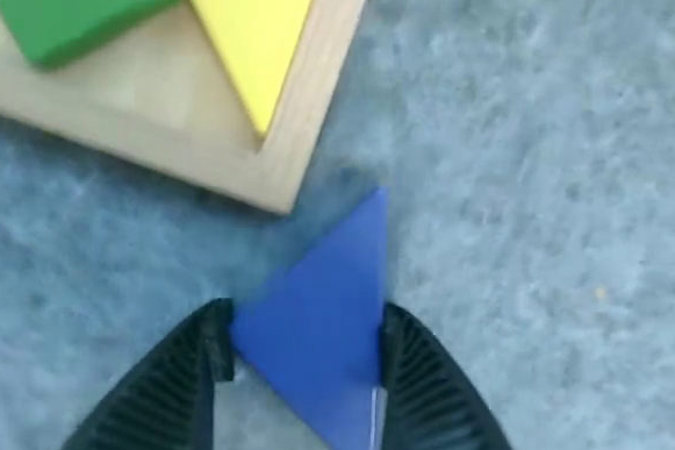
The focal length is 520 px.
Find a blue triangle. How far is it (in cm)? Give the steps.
Location: (307, 334)
Opposite edges: (232, 331), (377, 337)
Span in pixels = √((377 − 232)² + (337 − 331)²) = 145 px
Physical span ≈ 3.1 cm
Depth = focal length × physical span / span in pixels = 520 × 3.1 / 145 = 11.1 cm
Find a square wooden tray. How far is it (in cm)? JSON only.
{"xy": [152, 100], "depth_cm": 11.1}
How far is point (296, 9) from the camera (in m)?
0.10
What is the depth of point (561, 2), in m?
0.11
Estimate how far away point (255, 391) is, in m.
0.12
